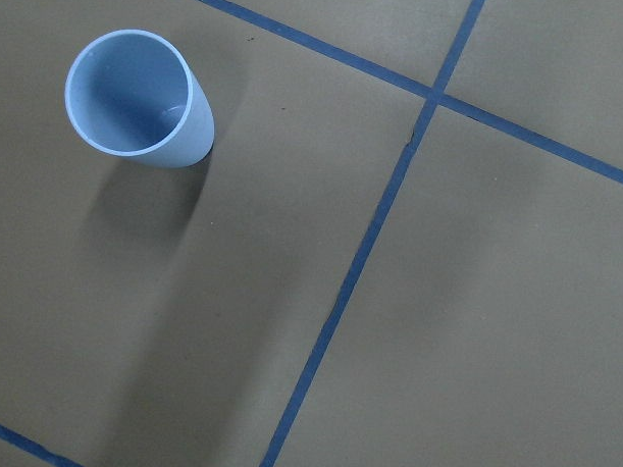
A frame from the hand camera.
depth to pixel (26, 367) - 0.388 m
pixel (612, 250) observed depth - 0.373 m
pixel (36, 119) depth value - 0.396 m
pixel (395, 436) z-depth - 0.374 m
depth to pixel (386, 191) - 0.382 m
